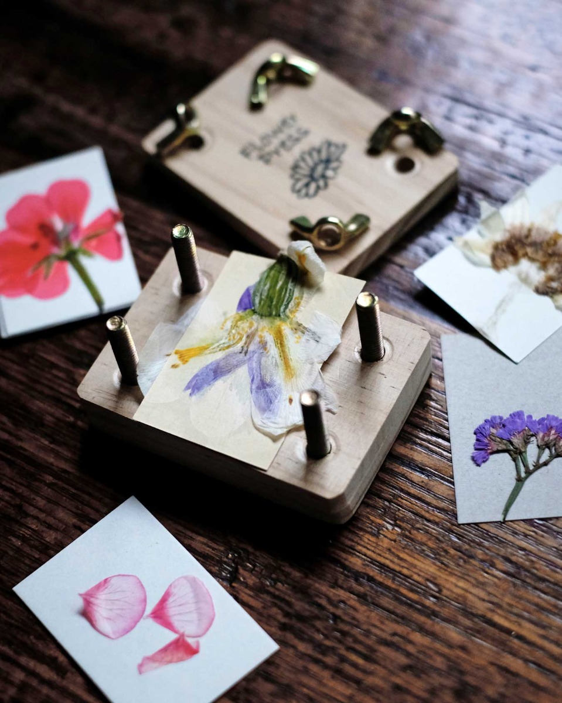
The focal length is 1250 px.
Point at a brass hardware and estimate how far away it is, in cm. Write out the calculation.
Location: (330, 231)
Edges: (295, 231), (368, 228)
Size in the image = √((368 − 295)² + (231 − 228)²) = 73 px
Actual size ≈ 2.3 cm
Distance from the camera = focal length × actual size / size in the image = 1250 × 2.3 / 73 = 39.4 cm
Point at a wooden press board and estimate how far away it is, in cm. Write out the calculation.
Location: (292, 467)
Edges: (89, 371), (399, 430)
Size in the image = √((399 − 89)² + (430 − 371)²) = 316 px
Actual size ≈ 8.9 cm
Distance from the camera = focal length × actual size / size in the image = 1250 × 8.9 / 316 = 35.2 cm
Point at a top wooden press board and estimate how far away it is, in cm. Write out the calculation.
Location: (303, 148)
Edges: (166, 120), (436, 203)
Size in the image = √((436 − 166)² + (203 − 120)²) = 282 px
Actual size ≈ 9.4 cm
Distance from the camera = focal length × actual size / size in the image = 1250 × 9.4 / 282 = 41.7 cm
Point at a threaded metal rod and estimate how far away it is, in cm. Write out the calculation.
Location: (369, 327)
Edges: (365, 292), (373, 361)
Size in the image = √((373 − 365)² + (361 − 292)²) = 69 px
Actual size ≈ 1.9 cm
Distance from the camera = focal length × actual size / size in the image = 1250 × 1.9 / 69 = 34.4 cm
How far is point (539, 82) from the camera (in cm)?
43.3
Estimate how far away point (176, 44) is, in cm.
46.8
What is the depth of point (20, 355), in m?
0.399
